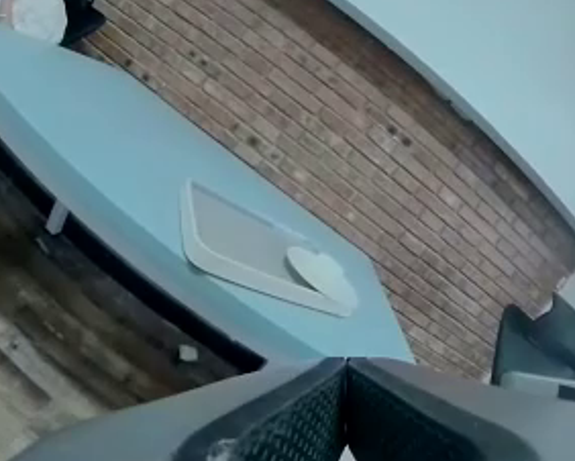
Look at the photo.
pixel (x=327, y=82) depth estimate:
1060 millimeters
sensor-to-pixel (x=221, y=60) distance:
1073 millimeters
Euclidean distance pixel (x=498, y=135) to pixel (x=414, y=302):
762 millimeters
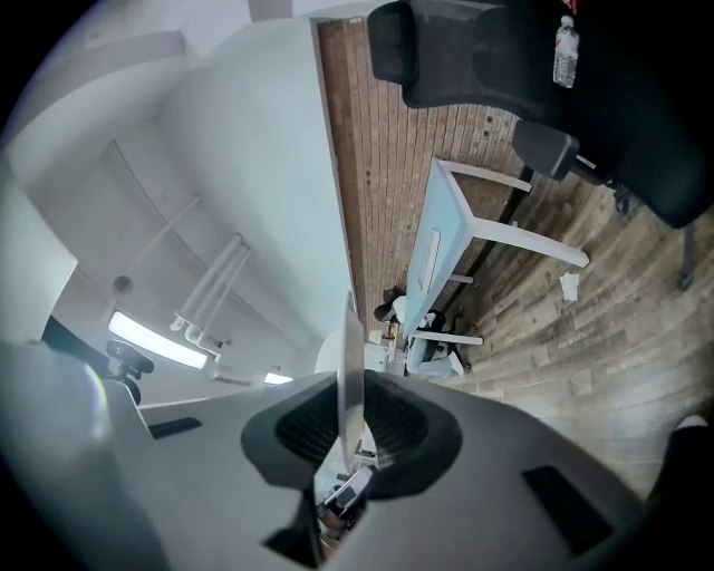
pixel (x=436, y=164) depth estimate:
811 millimeters
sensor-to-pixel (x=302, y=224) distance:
1512 millimeters
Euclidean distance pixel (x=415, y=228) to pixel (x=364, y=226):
478 millimeters
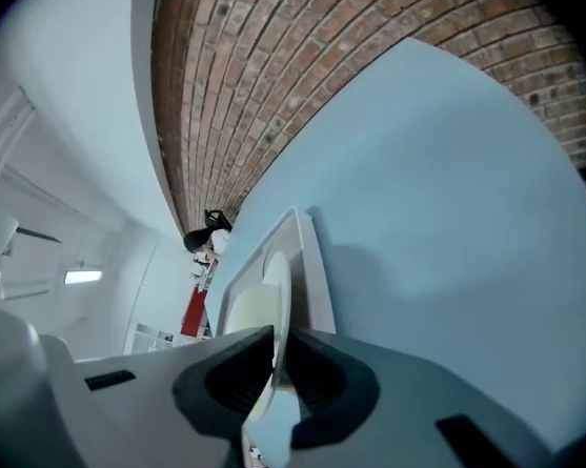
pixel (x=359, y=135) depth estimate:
229 millimeters
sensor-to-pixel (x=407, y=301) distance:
91 millimeters
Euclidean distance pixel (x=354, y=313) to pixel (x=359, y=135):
257 millimeters
